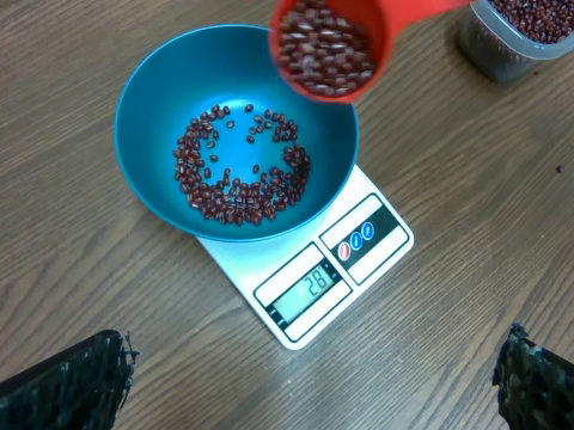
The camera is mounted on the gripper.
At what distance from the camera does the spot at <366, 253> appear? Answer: 0.34 m
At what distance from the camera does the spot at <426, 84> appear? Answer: 0.41 m
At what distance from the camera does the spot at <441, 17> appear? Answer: 0.44 m
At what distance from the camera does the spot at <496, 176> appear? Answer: 0.39 m
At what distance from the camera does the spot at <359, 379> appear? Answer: 0.32 m
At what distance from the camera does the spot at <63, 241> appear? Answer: 0.34 m
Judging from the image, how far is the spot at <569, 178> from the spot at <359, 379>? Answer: 0.31 m
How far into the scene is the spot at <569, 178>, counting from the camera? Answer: 0.39 m
